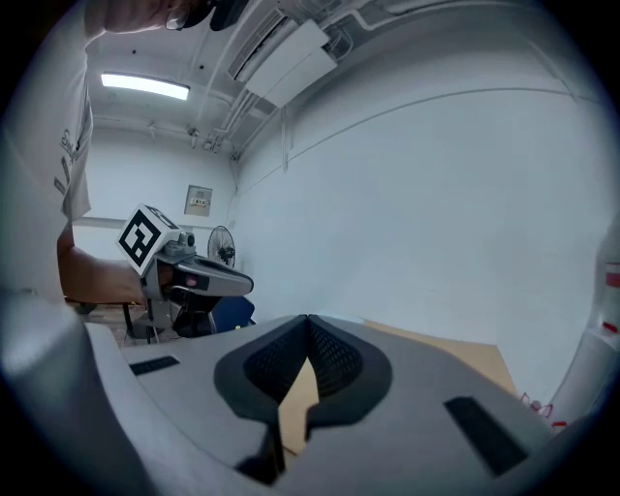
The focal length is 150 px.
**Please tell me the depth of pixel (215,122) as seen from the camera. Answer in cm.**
170.4

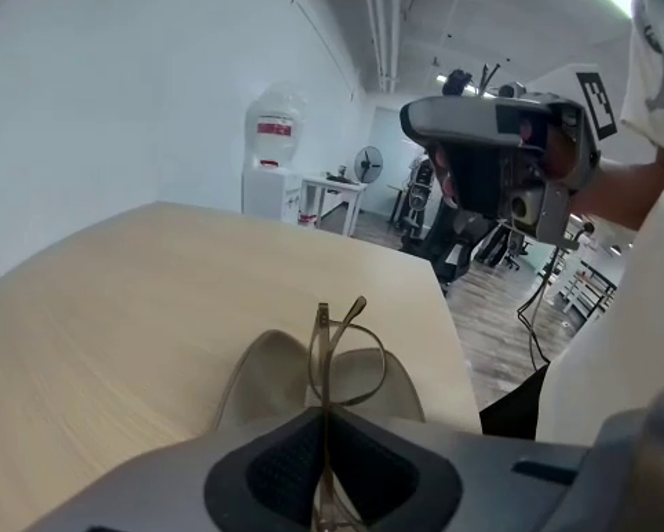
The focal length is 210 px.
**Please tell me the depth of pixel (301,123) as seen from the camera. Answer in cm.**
111.8

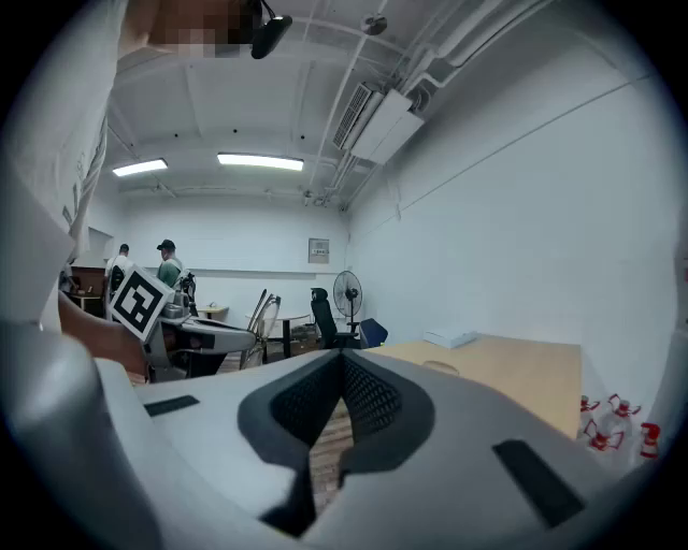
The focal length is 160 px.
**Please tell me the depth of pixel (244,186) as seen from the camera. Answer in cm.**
255.5

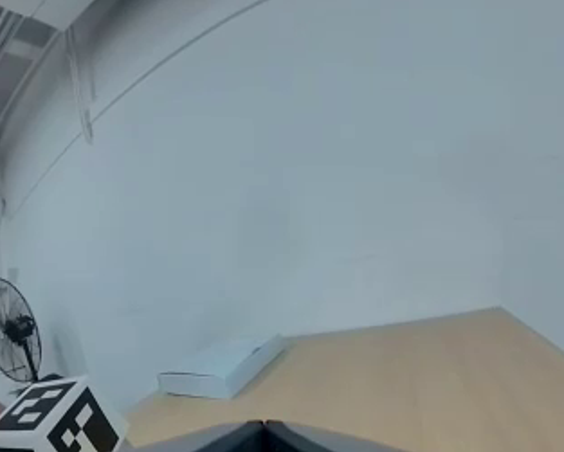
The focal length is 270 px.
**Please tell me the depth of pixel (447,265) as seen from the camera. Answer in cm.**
76.5

